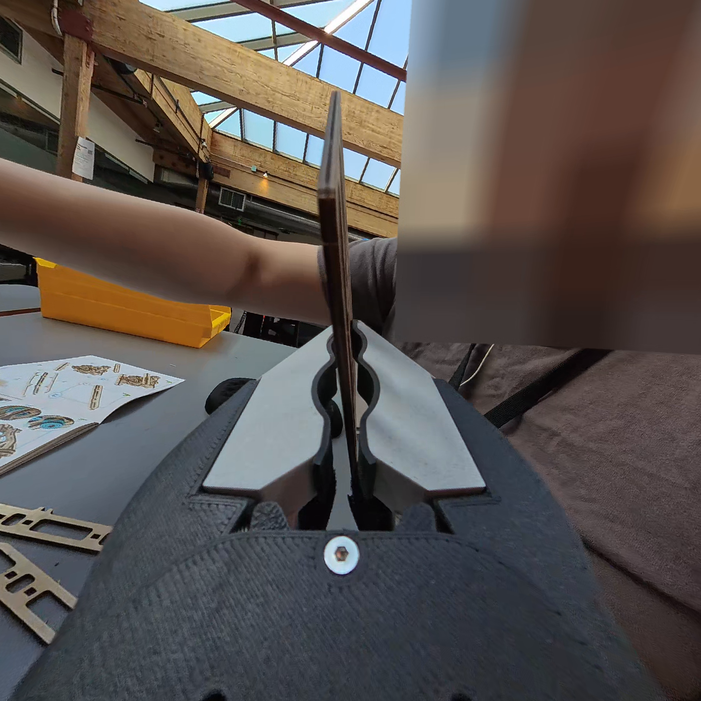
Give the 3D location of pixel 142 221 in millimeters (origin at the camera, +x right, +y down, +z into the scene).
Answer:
(-178, -111, 252)

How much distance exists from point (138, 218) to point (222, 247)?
0.068m

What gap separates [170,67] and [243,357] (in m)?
4.788

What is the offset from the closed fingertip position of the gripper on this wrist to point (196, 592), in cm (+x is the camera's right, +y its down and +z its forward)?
(-2.4, 5.2, -10.7)

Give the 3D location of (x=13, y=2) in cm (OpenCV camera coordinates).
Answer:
(-352.1, -363.5, 307.5)

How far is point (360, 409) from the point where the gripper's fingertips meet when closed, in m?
0.396

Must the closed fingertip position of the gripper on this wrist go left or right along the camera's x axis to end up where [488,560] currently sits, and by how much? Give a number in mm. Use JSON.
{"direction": "right", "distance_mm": 24}

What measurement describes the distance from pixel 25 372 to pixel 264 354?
393 millimetres

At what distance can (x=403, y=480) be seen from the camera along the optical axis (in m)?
0.066

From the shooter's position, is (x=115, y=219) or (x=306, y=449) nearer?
(x=306, y=449)

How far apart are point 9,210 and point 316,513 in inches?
13.03

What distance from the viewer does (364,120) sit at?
3971 mm

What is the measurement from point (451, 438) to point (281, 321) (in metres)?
2.732

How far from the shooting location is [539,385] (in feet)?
0.862

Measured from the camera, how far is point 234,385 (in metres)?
0.421

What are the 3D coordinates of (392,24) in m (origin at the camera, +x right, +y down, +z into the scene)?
(0.628, -4.895, 4.418)

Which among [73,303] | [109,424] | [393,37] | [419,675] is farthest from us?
[393,37]

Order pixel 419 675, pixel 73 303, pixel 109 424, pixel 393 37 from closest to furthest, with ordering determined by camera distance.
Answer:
pixel 419 675
pixel 109 424
pixel 73 303
pixel 393 37

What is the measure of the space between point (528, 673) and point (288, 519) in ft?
0.175

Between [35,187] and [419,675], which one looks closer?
[419,675]

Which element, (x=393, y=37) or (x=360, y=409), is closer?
(x=360, y=409)

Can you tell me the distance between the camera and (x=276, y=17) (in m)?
3.553

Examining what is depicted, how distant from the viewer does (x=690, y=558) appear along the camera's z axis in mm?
176

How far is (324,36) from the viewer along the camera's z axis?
3.720 meters

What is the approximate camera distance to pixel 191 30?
342.0cm

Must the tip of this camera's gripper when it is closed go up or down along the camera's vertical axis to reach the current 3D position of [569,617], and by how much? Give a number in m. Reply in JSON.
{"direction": "down", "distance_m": 0.056}

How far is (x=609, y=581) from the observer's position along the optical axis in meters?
0.199
